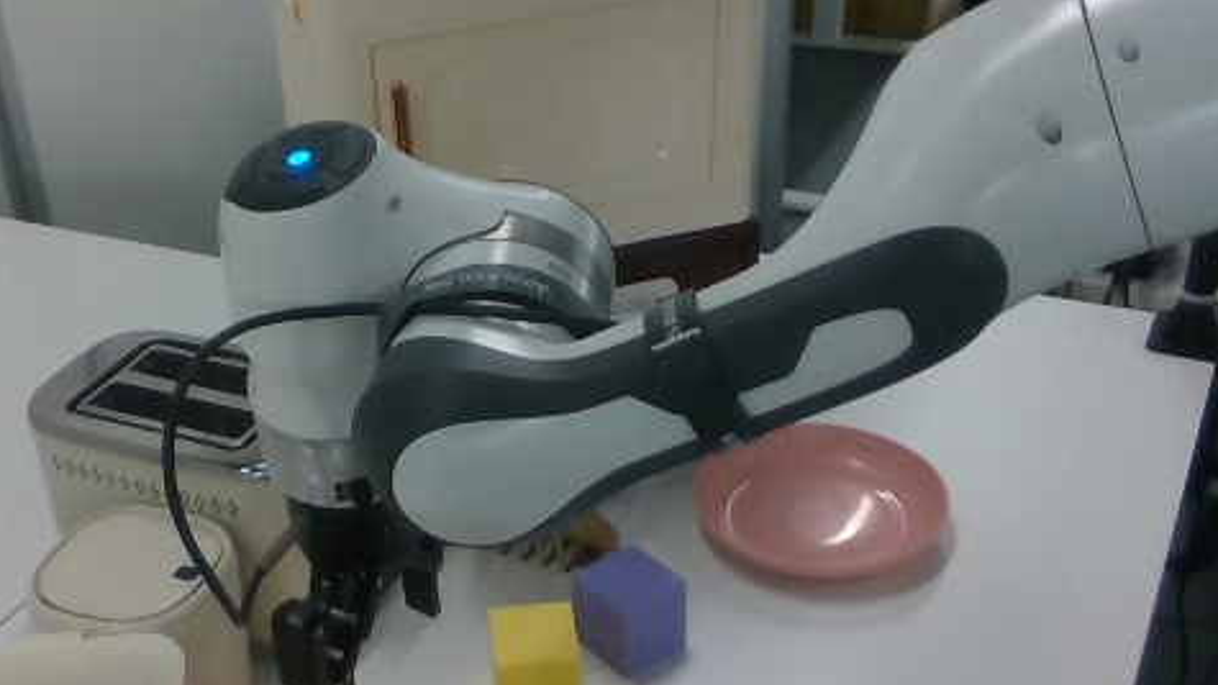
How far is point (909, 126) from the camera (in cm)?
57.7
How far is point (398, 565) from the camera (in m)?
0.87
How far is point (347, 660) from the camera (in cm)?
85.2
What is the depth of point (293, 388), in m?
0.72
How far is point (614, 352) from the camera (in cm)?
59.5
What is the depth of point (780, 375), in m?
0.58
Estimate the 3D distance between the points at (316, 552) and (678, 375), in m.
0.28
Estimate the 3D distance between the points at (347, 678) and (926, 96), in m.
0.44
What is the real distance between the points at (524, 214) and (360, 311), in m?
0.08
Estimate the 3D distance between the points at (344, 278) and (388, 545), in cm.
17.8
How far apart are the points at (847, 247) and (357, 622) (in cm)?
37.5
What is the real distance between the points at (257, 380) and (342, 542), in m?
0.10
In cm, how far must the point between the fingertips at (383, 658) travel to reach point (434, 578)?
5.6
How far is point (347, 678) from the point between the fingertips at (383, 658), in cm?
6.5
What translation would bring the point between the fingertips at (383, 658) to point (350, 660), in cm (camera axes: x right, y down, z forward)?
-1.7, -0.9, -6.4
